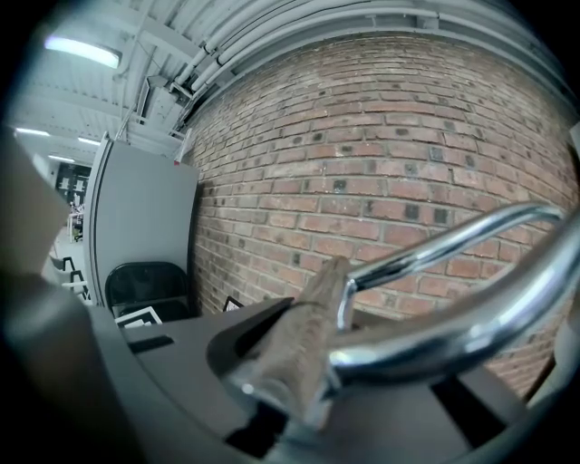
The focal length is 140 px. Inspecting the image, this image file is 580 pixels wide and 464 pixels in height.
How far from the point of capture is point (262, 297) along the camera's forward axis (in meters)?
0.482

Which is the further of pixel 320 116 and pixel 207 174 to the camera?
pixel 207 174

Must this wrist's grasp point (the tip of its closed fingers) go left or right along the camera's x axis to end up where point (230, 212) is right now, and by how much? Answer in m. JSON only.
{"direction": "left", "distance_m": 0.284}

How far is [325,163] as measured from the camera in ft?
1.294

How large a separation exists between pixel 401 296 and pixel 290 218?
39.1cm

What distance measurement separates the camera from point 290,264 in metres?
0.434

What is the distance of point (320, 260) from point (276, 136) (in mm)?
510

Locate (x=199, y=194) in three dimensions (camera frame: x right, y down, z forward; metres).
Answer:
(-0.616, -0.246, 0.782)

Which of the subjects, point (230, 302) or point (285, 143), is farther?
point (230, 302)

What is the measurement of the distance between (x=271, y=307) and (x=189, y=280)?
41.44 inches

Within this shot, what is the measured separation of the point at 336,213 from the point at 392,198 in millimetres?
155

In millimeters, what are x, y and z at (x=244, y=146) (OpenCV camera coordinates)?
(-244, -422, 591)

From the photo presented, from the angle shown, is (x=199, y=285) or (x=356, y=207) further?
(x=199, y=285)

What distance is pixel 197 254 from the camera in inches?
29.51

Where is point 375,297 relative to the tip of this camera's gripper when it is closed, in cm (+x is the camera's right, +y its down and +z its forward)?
(22.2, 12.0, 20.2)

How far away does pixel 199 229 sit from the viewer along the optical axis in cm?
74.4

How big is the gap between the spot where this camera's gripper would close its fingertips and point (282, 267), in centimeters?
34.8

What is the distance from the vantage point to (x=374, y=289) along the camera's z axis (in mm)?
312

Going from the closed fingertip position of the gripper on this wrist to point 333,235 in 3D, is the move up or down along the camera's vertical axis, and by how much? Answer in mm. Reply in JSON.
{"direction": "up", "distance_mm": 44}

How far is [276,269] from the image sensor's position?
457mm

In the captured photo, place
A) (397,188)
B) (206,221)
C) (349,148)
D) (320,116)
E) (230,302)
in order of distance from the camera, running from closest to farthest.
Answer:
(397,188) → (349,148) → (320,116) → (230,302) → (206,221)

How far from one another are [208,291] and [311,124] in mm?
946

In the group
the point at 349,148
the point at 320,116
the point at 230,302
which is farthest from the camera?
the point at 230,302

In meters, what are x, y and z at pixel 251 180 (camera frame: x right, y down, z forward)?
(-0.177, -0.215, 0.543)

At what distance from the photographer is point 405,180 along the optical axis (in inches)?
11.28

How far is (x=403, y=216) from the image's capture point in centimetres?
28.9

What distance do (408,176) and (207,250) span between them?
0.907 m
